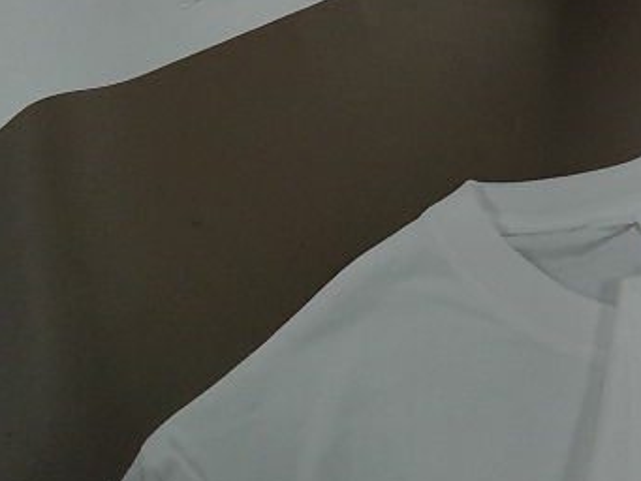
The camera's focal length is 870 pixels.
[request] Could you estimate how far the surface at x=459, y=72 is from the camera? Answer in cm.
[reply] approx. 43.7 centimetres
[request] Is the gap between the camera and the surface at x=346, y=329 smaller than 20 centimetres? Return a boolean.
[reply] false
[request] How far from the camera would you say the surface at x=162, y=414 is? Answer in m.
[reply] approx. 0.391 metres
